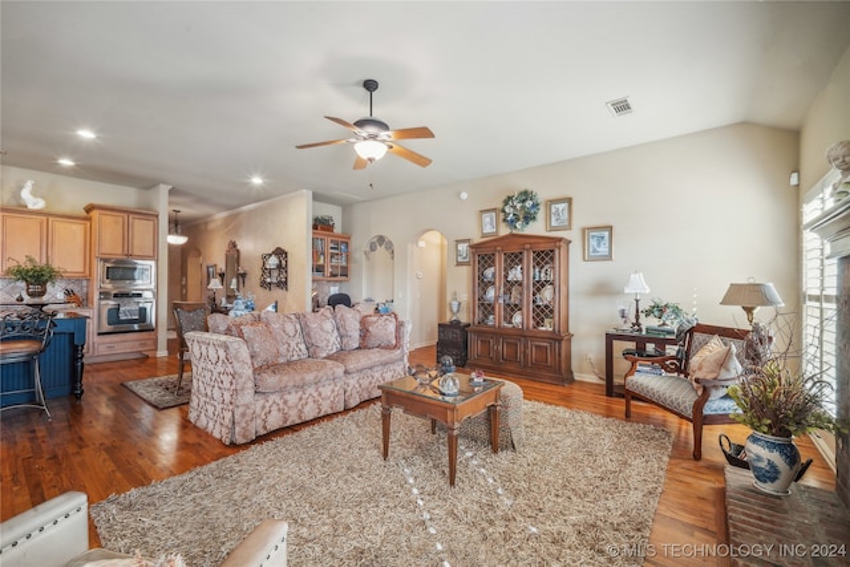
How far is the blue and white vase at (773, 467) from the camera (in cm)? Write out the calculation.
Opposite edges: (774, 435), (774, 494)
True size ≈ 30.5 cm
Apparent size = 494 − 435 = 59 px
Focal length ≈ 370 px
Distance from the camera = focal length × true size ÷ apparent size = 370 × 30.5 ÷ 59 = 191.3 cm
